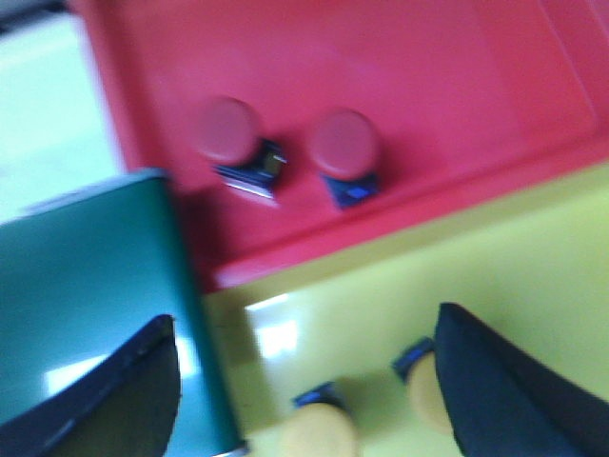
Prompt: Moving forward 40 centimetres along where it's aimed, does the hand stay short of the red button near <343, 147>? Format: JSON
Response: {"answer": false}

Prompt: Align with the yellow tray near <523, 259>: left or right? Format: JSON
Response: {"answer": "right"}

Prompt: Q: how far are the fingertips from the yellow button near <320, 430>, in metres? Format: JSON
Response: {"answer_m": 0.130}

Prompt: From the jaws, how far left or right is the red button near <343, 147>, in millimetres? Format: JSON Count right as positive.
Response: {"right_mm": 18}

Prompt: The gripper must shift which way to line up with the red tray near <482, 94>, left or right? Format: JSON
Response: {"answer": "right"}

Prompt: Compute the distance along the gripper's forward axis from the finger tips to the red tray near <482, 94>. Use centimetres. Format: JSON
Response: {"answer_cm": 23.5}

